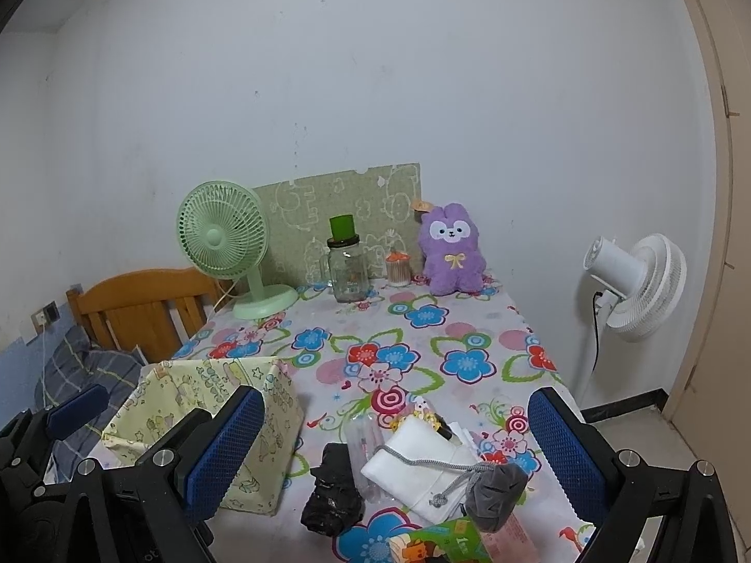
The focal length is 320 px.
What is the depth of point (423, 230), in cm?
72.2
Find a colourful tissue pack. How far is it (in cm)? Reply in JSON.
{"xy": [439, 552], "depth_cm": 18.8}
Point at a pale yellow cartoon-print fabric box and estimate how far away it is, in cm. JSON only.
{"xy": [273, 446], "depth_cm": 27.7}
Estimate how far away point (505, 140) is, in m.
0.686
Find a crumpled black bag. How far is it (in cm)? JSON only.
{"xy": [331, 495], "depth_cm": 24.4}
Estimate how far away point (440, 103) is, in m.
0.656
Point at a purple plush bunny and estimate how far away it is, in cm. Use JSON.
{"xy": [452, 250], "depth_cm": 67.8}
